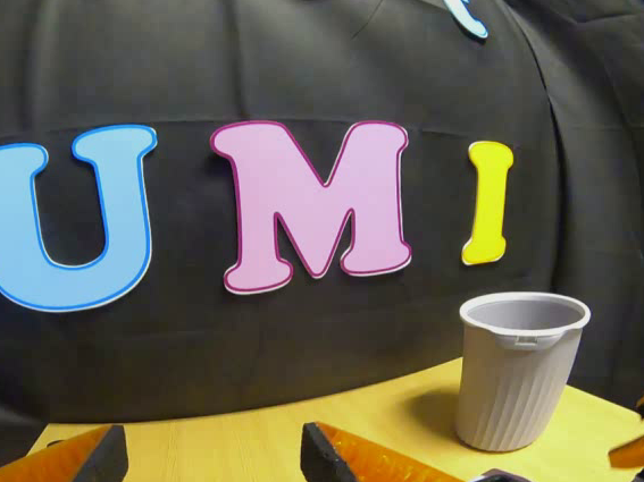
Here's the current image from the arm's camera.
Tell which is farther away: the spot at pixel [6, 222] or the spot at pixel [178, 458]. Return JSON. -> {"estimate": "spot at pixel [178, 458]"}
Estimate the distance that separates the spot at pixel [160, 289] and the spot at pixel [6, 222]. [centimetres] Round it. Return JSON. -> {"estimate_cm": 26}
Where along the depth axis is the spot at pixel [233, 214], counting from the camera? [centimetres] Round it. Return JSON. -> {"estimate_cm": 50}
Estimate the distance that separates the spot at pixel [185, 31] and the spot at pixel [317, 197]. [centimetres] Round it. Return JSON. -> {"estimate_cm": 38}
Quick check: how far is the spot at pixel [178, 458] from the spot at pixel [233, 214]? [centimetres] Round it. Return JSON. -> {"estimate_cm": 47}
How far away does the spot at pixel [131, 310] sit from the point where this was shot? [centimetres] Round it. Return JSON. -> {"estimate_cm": 46}
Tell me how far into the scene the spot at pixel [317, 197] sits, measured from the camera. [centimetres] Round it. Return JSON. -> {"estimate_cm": 54}
